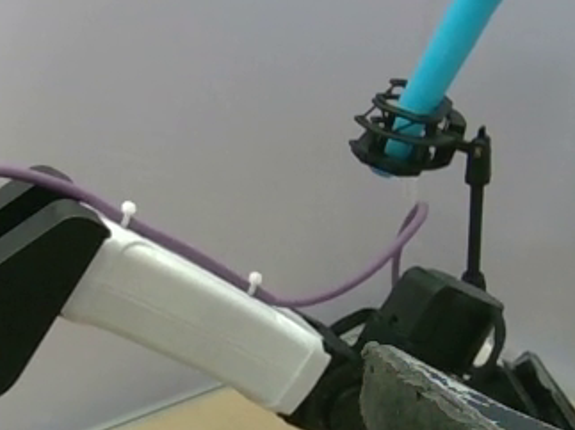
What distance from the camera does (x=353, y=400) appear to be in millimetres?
494

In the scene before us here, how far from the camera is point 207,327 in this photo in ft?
1.43

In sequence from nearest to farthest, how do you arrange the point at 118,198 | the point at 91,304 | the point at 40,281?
1. the point at 40,281
2. the point at 91,304
3. the point at 118,198

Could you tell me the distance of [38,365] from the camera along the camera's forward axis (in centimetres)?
77.5

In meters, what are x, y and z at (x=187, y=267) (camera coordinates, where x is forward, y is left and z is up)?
(0.426, 0.056, -0.029)

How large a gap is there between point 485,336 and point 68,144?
0.41m

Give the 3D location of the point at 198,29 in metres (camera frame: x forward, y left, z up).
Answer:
(0.768, 0.090, 0.182)

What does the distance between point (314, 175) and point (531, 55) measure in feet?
0.81

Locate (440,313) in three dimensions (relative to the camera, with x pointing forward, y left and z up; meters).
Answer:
(0.525, -0.096, -0.065)

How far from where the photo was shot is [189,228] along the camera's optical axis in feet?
2.74

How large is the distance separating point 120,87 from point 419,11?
363 millimetres

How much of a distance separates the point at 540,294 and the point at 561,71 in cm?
23.2

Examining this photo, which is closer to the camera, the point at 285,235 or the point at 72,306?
the point at 72,306

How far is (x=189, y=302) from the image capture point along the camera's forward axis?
42.6cm

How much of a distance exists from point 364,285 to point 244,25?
1.220 ft

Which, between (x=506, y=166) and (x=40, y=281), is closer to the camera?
(x=40, y=281)

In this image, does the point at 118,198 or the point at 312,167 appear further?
the point at 312,167

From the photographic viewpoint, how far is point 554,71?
2.618ft

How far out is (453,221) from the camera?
3.137ft

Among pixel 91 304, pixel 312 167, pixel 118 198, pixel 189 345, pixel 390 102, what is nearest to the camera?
pixel 91 304

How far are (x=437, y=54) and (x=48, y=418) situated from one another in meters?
0.53

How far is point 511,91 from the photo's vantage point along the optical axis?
2.766 feet

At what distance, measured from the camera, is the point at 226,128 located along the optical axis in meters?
0.82
